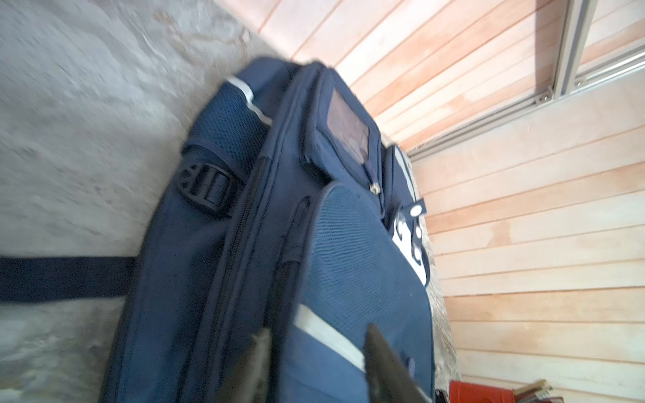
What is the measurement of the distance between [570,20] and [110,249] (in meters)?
0.697

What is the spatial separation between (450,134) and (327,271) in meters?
0.767

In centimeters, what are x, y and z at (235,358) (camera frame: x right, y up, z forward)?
(-4.2, -7.5, 11.9)

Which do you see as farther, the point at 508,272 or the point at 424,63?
the point at 508,272

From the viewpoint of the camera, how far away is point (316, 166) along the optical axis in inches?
8.15

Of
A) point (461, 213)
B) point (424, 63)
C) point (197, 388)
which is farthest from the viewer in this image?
point (461, 213)

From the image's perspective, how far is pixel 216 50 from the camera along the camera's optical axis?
0.262 m

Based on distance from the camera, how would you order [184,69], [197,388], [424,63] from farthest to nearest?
[424,63] → [184,69] → [197,388]

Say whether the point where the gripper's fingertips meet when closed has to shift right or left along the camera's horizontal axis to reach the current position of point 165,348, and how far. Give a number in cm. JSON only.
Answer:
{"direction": "left", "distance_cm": 9.0}

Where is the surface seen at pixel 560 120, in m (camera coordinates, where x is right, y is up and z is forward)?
(0.630, 0.211, 0.582)

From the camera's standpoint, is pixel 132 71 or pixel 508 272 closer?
pixel 132 71

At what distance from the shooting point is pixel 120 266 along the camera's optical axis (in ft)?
0.504

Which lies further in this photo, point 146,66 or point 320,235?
point 146,66

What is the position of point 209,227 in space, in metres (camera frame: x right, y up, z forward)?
(-0.083, -0.015, 0.176)

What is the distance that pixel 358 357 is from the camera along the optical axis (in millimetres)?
138

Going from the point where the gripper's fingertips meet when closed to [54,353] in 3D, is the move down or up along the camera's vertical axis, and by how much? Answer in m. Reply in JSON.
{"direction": "down", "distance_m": 0.024}

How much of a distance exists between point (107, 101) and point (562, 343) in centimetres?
92.3

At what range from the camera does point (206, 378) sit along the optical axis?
0.122 m

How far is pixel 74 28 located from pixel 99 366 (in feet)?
0.731

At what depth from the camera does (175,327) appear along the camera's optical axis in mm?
143

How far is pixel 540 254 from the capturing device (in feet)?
1.923

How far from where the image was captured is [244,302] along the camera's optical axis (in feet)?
0.429

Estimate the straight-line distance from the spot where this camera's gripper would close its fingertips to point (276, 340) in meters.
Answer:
0.020

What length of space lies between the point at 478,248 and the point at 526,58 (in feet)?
1.501

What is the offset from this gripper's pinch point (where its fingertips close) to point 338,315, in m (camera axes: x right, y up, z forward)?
(0.014, -0.011, 0.043)

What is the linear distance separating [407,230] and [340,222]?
203 mm

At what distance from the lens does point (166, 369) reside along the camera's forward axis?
13.4 centimetres
